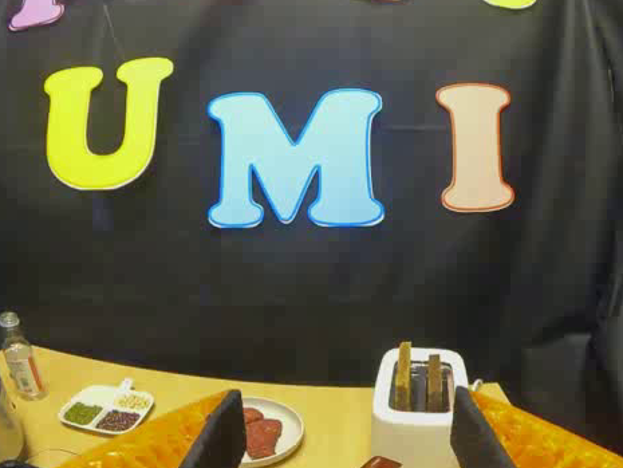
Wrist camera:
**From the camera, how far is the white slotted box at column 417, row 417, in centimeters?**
45.8 centimeters

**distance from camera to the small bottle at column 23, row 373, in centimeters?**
64.6 centimeters

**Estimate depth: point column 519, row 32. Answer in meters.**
0.820 meters

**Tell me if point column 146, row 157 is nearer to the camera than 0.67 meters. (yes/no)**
no

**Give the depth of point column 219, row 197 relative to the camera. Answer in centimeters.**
85.9 centimeters

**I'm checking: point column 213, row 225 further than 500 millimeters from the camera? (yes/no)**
yes

